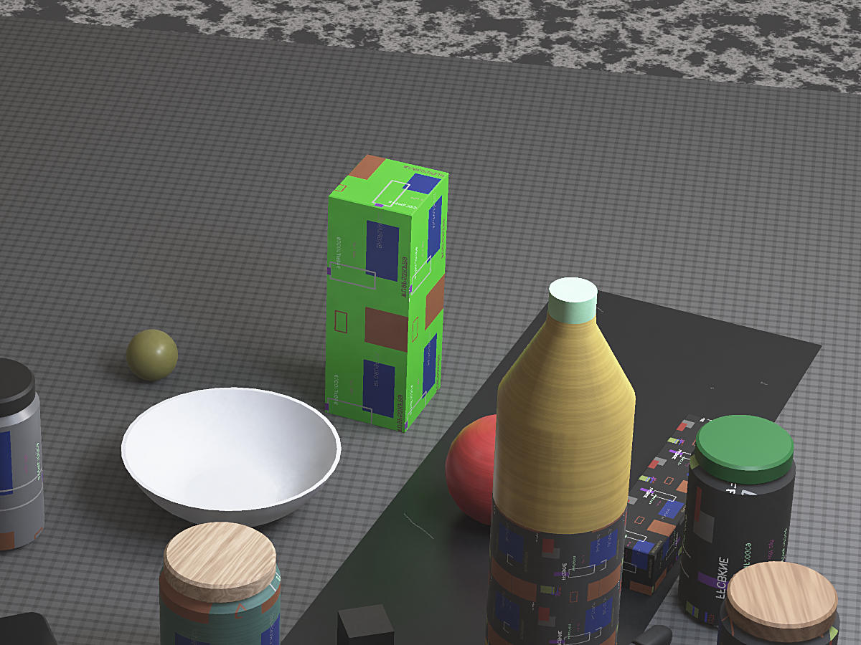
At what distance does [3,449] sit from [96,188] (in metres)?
0.538

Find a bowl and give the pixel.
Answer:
(231,455)

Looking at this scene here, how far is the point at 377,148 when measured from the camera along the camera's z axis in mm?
2766

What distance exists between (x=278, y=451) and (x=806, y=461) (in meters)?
0.396

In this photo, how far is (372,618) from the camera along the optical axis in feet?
7.018

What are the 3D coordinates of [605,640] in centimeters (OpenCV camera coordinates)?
(11.5, 21.0, 208.1)

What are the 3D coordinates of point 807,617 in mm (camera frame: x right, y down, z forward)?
(242, 190, 2029)

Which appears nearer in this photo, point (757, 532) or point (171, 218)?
point (757, 532)

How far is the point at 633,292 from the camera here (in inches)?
101.30

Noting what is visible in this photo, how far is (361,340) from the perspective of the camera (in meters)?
2.361

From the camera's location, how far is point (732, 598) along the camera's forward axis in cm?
204.4

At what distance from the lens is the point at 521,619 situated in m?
2.061

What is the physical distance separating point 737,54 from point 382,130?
1697mm

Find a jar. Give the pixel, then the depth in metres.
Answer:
(734, 507), 2.133 metres

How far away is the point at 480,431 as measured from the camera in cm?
225.9

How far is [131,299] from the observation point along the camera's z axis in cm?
254.0

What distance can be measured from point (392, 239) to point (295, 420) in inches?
6.12

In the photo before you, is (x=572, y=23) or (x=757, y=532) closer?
(x=757, y=532)

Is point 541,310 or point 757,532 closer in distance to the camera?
point 757,532
